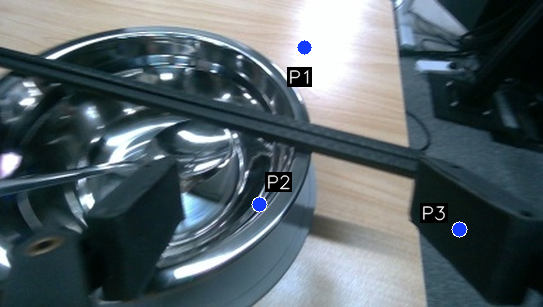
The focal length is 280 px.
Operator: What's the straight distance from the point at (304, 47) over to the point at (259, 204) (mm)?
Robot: 177
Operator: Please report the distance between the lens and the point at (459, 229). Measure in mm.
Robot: 73
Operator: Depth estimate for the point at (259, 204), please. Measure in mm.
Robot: 114
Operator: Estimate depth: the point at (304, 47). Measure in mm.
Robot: 244
